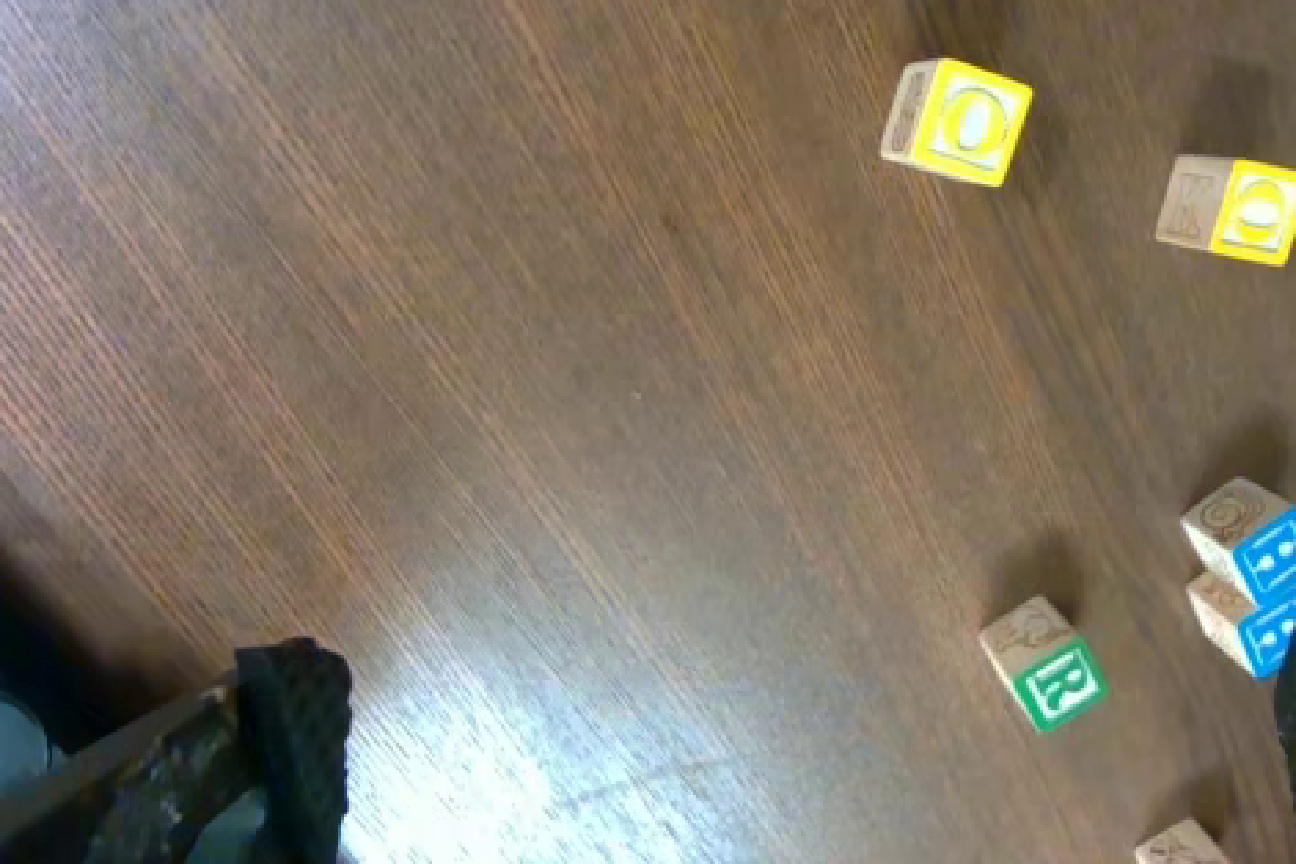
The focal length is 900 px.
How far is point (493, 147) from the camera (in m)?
0.26
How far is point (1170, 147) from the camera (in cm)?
30.7
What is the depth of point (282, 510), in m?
0.28
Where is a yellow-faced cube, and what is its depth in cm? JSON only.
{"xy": [958, 111], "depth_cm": 25.7}
